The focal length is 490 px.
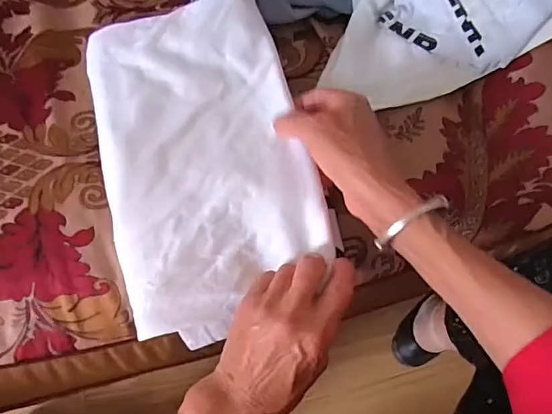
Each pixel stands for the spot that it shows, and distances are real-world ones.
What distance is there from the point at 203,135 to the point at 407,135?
179 mm

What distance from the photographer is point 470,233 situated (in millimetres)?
397

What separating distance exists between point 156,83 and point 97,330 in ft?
0.700

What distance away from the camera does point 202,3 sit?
42.8 cm

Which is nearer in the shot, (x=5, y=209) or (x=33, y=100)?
(x=5, y=209)

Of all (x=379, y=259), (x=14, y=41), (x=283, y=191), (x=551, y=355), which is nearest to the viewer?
(x=551, y=355)

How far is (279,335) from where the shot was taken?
0.323 m

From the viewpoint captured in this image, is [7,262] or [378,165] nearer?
[378,165]

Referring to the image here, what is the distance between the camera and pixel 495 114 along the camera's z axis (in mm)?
412

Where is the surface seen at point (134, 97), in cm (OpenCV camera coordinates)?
(-12.1, -9.4, 41.5)

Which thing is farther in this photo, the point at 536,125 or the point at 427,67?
the point at 427,67

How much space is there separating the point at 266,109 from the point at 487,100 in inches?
7.53

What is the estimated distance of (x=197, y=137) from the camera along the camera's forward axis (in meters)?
0.404

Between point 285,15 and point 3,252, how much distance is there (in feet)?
1.072

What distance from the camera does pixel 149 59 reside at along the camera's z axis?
424mm

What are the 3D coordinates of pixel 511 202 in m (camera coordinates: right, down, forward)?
(0.189, -0.004, 0.388)

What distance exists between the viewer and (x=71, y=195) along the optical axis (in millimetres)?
412

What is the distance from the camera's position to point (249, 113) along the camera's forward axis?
1.344 feet

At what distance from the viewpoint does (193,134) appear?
405 mm

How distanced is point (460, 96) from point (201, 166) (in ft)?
0.788

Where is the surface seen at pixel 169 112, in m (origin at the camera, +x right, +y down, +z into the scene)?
(-0.090, -0.080, 0.410)

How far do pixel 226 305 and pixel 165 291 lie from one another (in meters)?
0.049

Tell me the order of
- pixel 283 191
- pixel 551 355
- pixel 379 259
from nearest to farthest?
pixel 551 355, pixel 283 191, pixel 379 259
